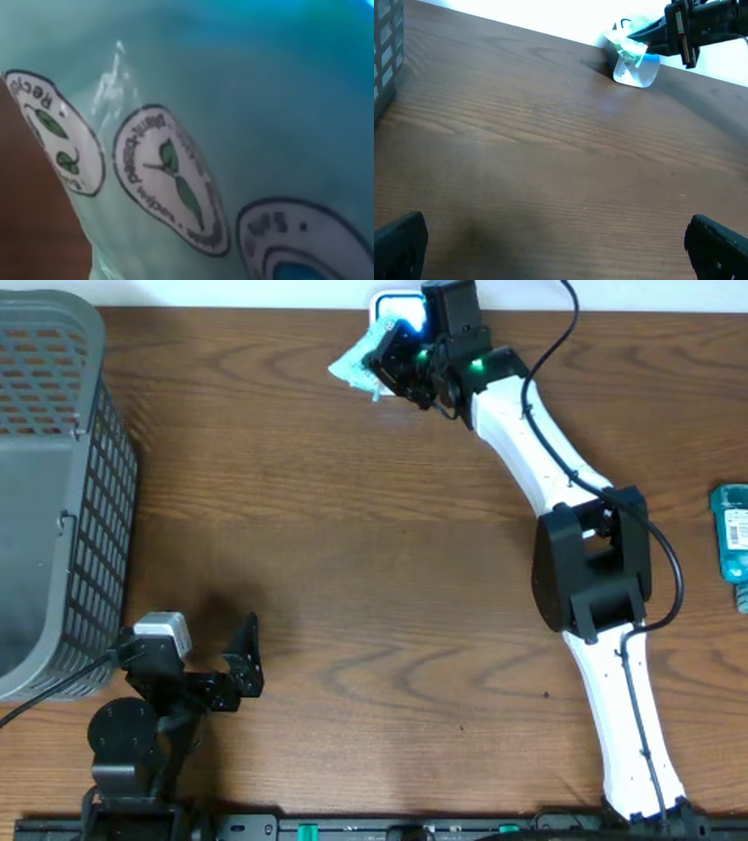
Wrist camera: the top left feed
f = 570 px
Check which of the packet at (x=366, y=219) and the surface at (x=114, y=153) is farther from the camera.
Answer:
surface at (x=114, y=153)
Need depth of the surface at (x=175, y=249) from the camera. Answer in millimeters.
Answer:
75
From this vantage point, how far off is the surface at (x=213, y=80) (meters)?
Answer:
0.065
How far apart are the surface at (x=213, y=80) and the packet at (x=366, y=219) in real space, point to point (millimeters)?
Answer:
23
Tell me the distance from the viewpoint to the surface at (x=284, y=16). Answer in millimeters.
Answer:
61
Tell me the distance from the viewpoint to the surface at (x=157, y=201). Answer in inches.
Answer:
3.0
